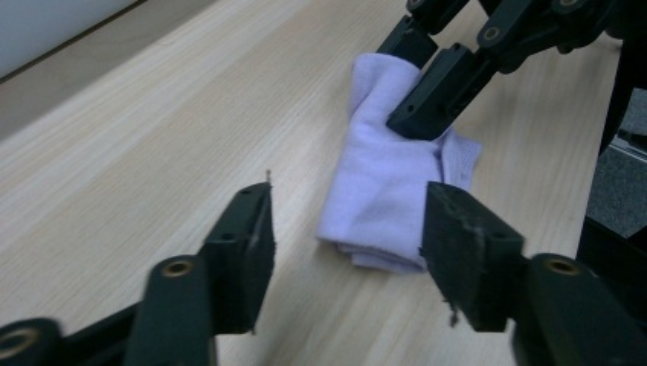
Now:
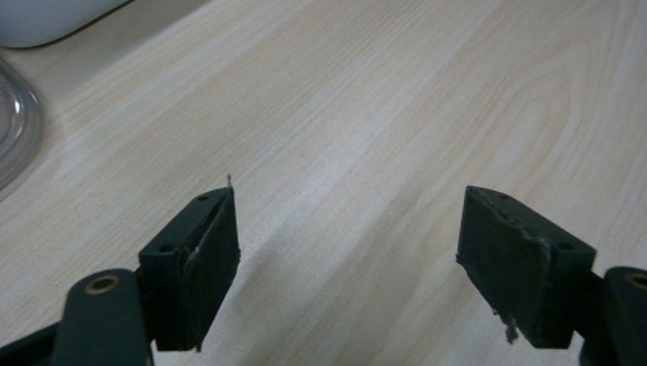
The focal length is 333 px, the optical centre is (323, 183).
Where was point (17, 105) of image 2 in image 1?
out of view
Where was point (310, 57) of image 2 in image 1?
[190, 165]
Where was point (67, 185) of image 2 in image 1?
out of view
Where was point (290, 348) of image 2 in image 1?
out of view
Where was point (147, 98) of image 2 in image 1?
out of view
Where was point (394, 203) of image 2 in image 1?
[278, 349]
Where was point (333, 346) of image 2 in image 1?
out of view
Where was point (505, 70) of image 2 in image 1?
hidden
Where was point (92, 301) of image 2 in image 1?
on the gripper
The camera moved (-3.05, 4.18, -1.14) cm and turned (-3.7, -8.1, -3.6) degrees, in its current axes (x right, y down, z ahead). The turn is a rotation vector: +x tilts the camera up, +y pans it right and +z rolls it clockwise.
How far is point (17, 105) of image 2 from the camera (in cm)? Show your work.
Match in image 1: out of view, so can't triangulate
Depth ≈ 14.3 cm
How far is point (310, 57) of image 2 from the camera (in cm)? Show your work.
Match in image 1: (190, 165)
Lens distortion: small
Corrected for the turn = (190, 165) rotated by (3.7, 8.1, 3.6) degrees = (243, 138)
Shift in y = 138 − 57 = 81 px
Pixels from centre = 138 − 183 = -45 px
Depth = (focal length × move down − pixels from centre × move ahead) ÷ shift = (333 × 4.18 − (-45) × (-1.14)) ÷ 81 = (1391.94 − 51.3) ÷ 81 = 1340.64 ÷ 81 = 16.6 cm
